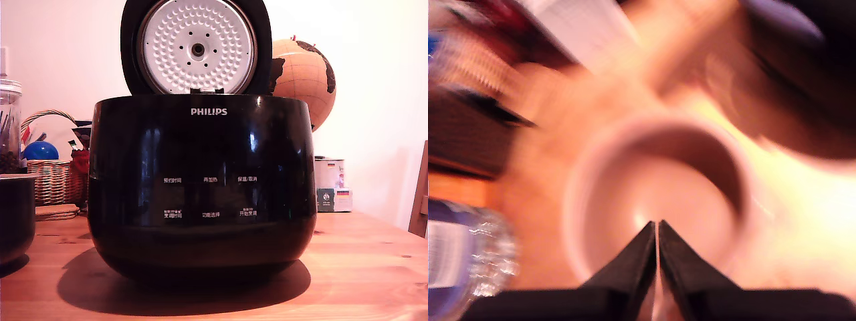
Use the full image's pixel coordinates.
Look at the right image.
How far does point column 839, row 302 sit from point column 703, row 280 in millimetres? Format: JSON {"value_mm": 35}
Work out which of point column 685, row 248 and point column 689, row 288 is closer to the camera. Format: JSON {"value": "point column 689, row 288"}
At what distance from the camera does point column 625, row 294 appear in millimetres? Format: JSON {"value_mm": 73}
